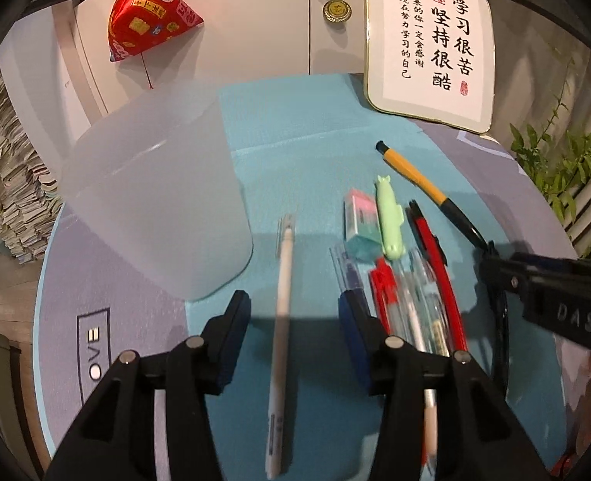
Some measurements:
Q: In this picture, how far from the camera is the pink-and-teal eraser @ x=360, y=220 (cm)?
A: 14 cm.
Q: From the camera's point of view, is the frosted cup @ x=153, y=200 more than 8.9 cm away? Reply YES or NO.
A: NO.
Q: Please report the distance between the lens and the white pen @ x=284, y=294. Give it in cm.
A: 13 cm.
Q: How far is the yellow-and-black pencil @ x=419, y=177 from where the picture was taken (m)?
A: 0.17 m.
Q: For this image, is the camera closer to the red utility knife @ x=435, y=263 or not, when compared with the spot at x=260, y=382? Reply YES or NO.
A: NO.
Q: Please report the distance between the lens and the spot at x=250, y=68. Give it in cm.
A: 43 cm.
